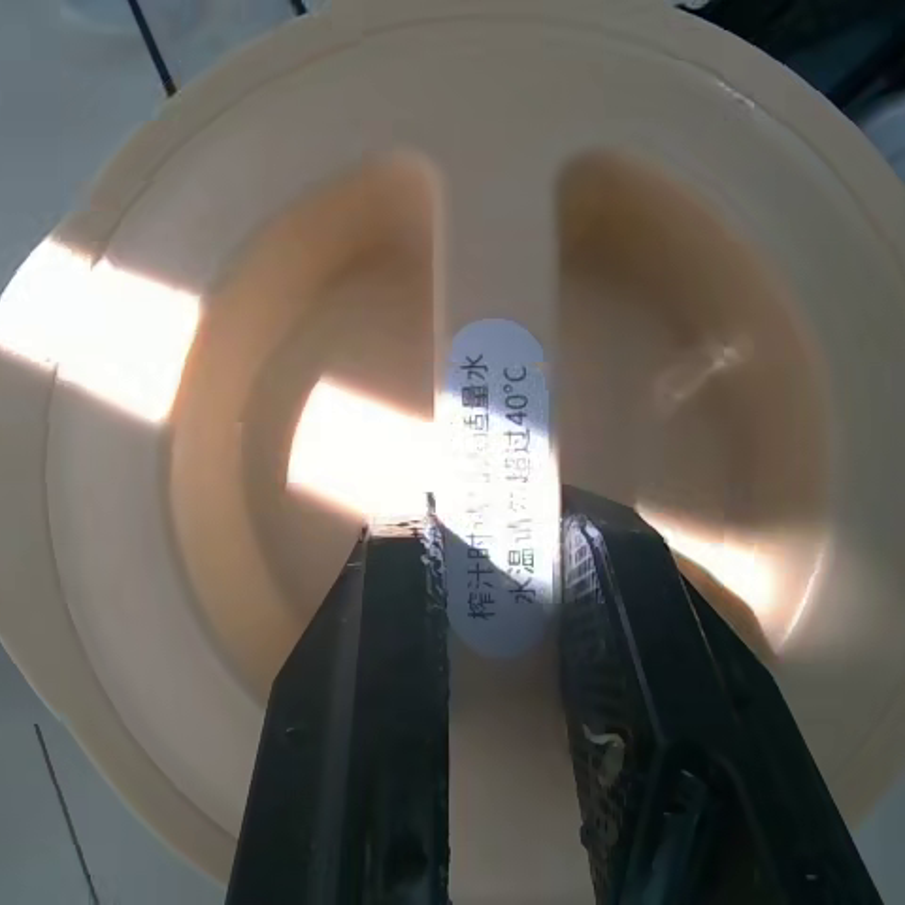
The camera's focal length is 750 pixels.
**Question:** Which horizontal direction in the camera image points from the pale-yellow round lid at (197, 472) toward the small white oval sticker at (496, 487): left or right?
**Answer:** right

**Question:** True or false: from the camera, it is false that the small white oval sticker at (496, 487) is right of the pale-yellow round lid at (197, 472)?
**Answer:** false

